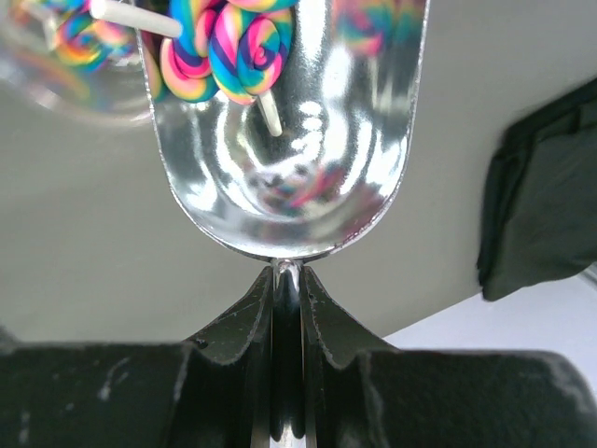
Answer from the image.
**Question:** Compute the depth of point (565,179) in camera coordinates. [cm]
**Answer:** 36.9 cm

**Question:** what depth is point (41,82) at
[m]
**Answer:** 0.210 m

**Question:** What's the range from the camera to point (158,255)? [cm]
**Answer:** 30.3 cm

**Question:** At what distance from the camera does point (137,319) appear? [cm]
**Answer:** 33.5 cm

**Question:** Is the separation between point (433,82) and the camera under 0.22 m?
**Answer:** No

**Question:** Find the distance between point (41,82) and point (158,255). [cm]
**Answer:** 14.6 cm

